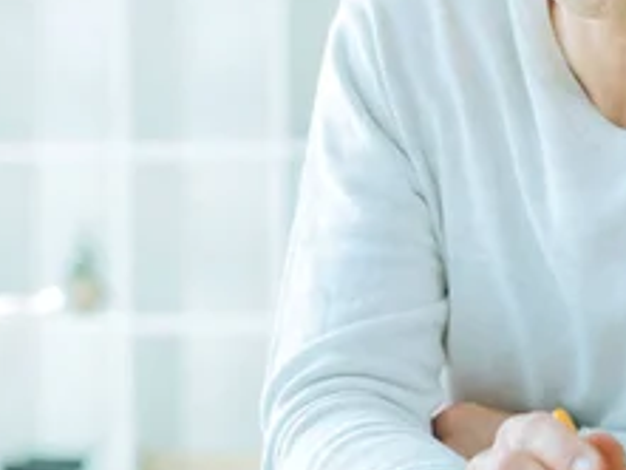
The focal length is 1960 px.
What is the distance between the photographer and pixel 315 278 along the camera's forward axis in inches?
56.2

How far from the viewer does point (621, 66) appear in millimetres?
1494

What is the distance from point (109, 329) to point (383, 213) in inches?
124

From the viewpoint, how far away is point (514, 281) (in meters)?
1.47

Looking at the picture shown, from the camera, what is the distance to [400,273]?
4.73 ft

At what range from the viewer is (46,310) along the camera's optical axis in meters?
4.56

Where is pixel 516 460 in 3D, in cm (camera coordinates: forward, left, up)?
(100, -10, -11)

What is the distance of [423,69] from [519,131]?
3.7 inches

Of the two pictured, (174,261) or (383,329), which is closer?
(383,329)

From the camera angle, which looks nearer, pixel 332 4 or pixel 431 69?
pixel 431 69

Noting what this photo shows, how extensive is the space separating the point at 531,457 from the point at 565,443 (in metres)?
0.03

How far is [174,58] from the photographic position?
4649 millimetres

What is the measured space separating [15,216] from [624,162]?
11.6 ft

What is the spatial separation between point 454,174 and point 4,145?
3.35 meters

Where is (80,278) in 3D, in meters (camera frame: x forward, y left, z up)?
(4.59, 0.54, -0.10)

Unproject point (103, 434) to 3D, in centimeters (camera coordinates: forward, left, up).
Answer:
(483, 51, -48)

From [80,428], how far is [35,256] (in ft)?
1.44

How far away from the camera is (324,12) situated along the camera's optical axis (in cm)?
450

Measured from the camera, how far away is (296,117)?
4.55 meters

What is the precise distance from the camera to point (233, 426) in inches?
188
